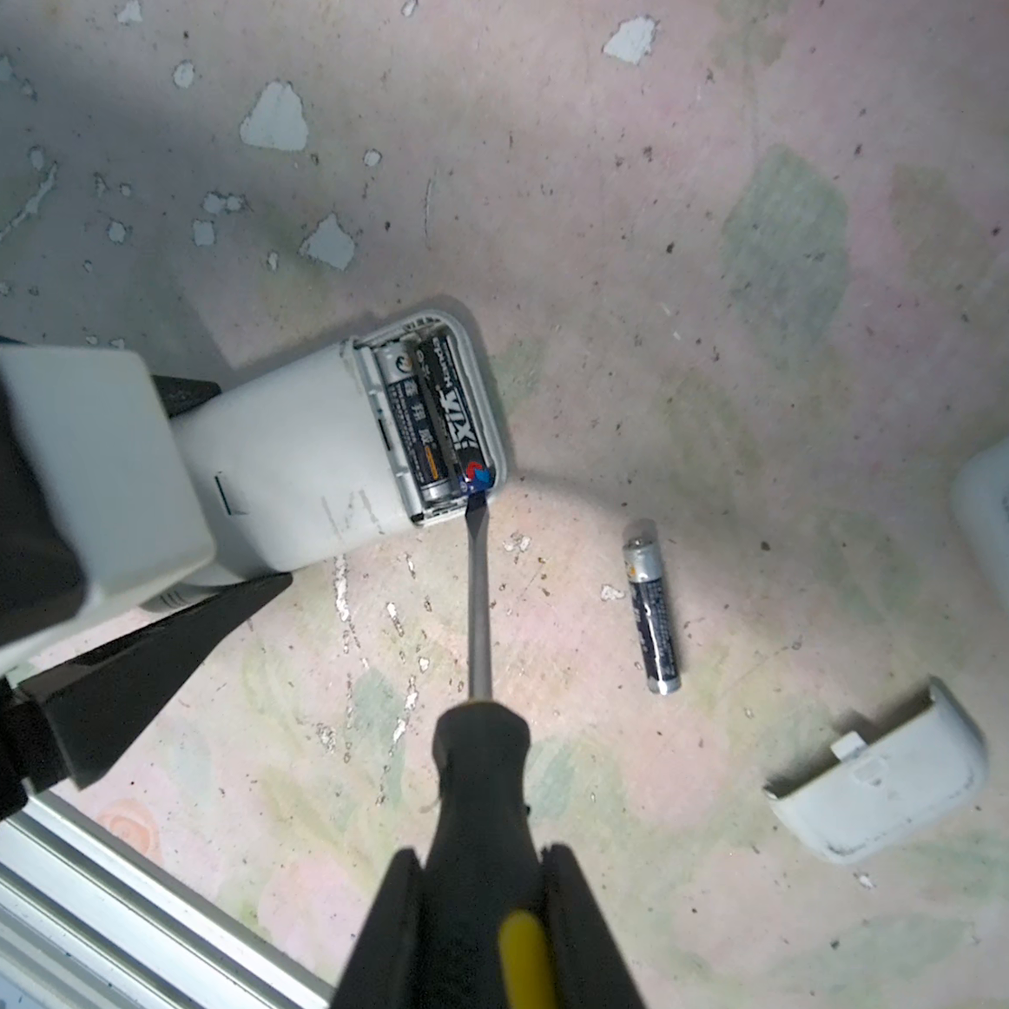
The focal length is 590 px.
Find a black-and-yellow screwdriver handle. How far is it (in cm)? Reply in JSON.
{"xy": [481, 880], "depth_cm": 8.0}
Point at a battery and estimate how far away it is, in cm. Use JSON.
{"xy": [643, 558], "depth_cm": 16.6}
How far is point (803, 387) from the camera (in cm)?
15.9
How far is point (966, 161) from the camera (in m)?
0.143
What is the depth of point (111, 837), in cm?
23.7
